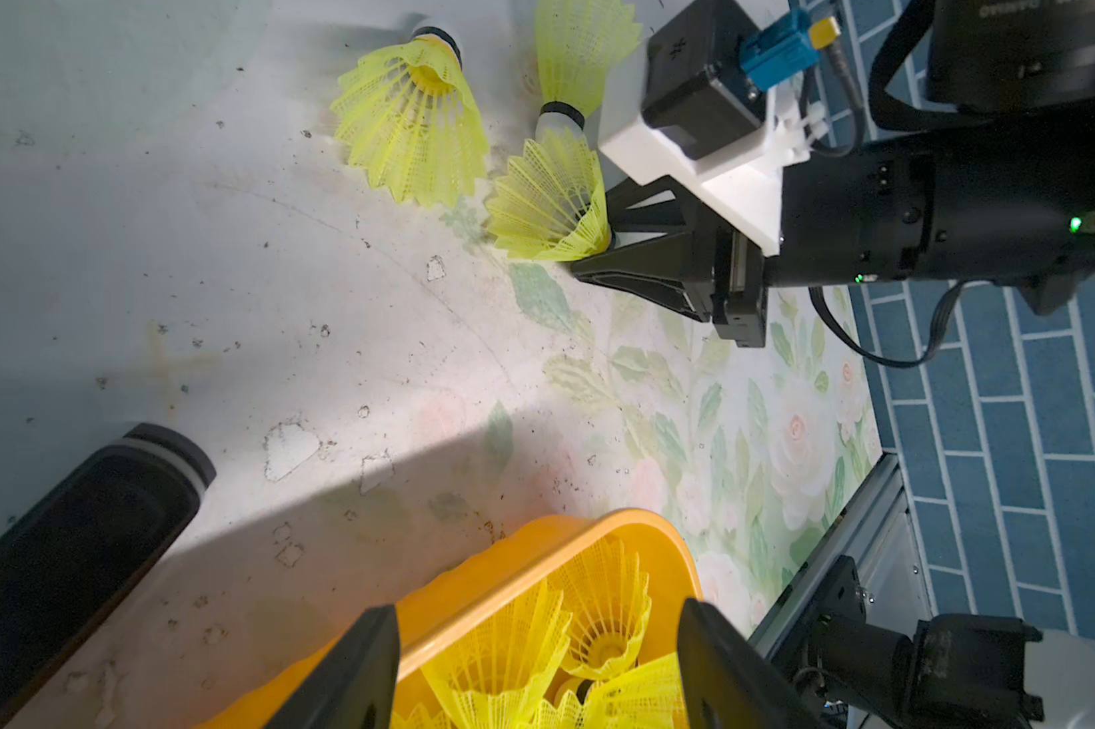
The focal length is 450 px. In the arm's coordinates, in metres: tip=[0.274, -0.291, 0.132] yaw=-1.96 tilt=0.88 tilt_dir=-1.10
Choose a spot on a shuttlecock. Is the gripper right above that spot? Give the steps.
Shuttlecock: at (407, 111)
Going straight down, the gripper lands at: (363, 521)
Error right in the image ~ 0.003 m
Error up in the image ~ 0.168 m
Image right, in the arm's axes = (cos(yaw), sin(yaw)) = (cos(-1.96), sin(-1.96)) = (-0.379, -0.925)
Image up, in the arm's axes = (-sin(yaw), cos(yaw)) = (0.925, -0.379)
Move = error right * image right + error up * image up = 0.003 * (-0.379, -0.925) + 0.168 * (0.925, -0.379) = (0.154, -0.066) m
New position = tip + move = (0.274, -0.291) + (0.154, -0.066) = (0.428, -0.357) m
Distance to move = sqrt(0.154**2 + (-0.066)**2) = 0.168 m
Lined up (within 0.02 m)? 0.168 >= 0.02, so no
